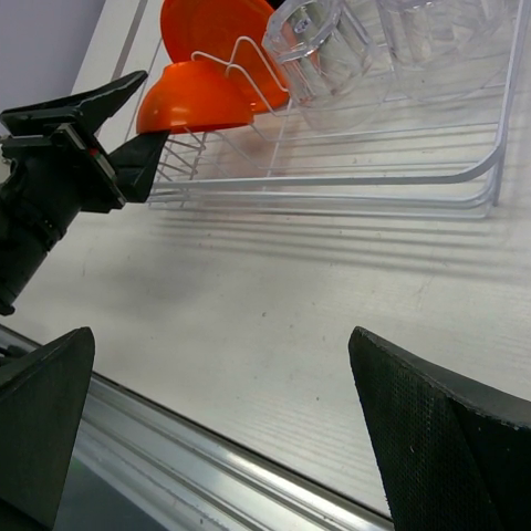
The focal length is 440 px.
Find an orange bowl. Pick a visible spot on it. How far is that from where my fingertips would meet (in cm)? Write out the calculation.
Where the fingertips would meet: at (218, 325), depth: about 14.9 cm
Orange bowl: at (193, 99), depth: about 37.1 cm
Ahead = object depth - fingertip depth = 37.1 - 14.9 = 22.2 cm
Right of the fingertips: about -2.4 cm
Down from the fingertips: about -16.6 cm
Total distance = sqrt(ahead^2 + right^2 + down^2) = sqrt(22.2^2 + (-2.4)^2 + (-16.6)^2) = 27.8 cm
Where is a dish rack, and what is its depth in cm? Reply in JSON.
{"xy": [418, 159], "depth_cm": 34.7}
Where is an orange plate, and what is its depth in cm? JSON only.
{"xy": [207, 27], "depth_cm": 40.0}
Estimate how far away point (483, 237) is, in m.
0.30
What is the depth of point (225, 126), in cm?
38.9
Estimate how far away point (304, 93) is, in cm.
34.1
